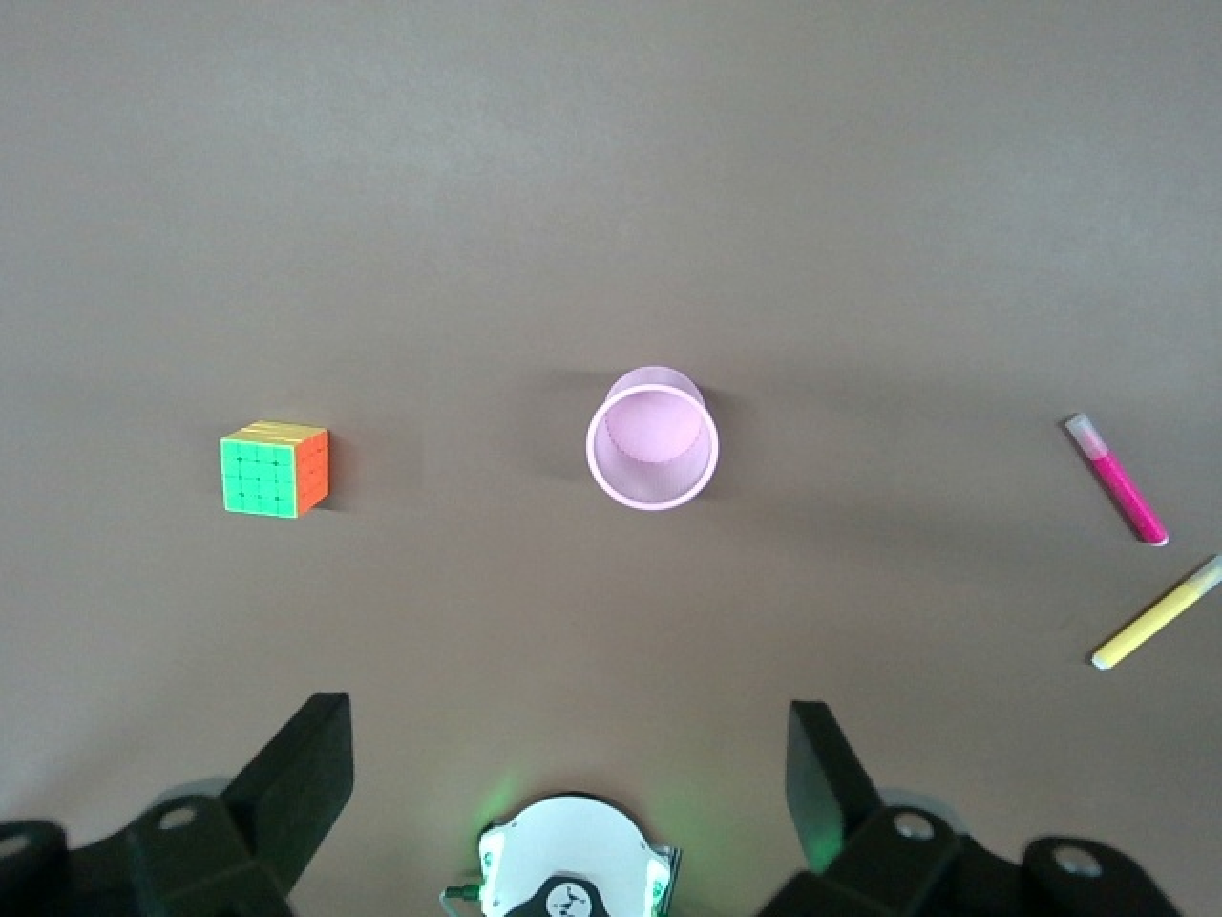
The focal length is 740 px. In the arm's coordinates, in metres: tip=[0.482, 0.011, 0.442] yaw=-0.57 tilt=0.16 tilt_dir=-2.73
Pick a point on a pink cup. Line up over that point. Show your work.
Pink cup: pixel (650, 440)
Going straight down, the gripper lands at: (651, 423)
Offset right in the image ≈ -0.002 m
Offset up in the image ≈ -0.014 m
Image right, in the arm's axes = (cos(yaw), sin(yaw)) = (cos(-0.57), sin(-0.57)) = (0.842, -0.540)
Image up, in the arm's axes = (-sin(yaw), cos(yaw)) = (0.540, 0.842)
Move = offset right * image right + offset up * image up = -0.002 * (0.842, -0.540) + (-0.014) * (0.540, 0.842) = (-0.009, -0.011) m
Target = tip + move = (0.482, 0.011) + (-0.009, -0.011) = (0.473, 0.000) m
Length of the move = sqrt((-0.009)^2 + (-0.011)^2) = 0.014 m
Lined up before the move (within 0.02 m)? 0.014 < 0.02, so yes
